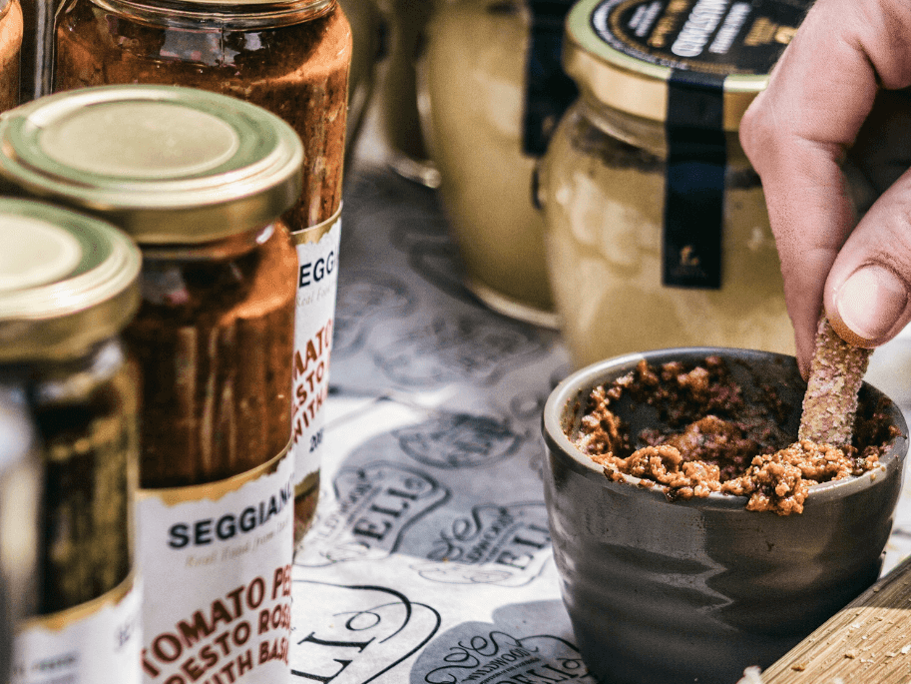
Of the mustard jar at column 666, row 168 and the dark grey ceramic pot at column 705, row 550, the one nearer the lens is the dark grey ceramic pot.
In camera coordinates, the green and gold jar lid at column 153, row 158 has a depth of 39.1 cm.
